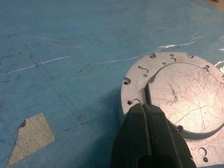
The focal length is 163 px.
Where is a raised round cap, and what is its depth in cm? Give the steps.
Location: (187, 103)
Opposite edges: (161, 68), (222, 126)
Size in pixels = sqrt((222 - 161)^2 + (126 - 68)^2) = 84 px
Real size ≈ 6.0 cm
Distance from the camera = focal length * real size / size in pixels = 163 * 6.0 / 84 = 11.6 cm
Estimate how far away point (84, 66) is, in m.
0.158
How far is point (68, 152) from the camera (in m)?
0.108
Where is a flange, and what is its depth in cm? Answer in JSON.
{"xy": [136, 88], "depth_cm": 12.2}
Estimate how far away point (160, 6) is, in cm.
32.2
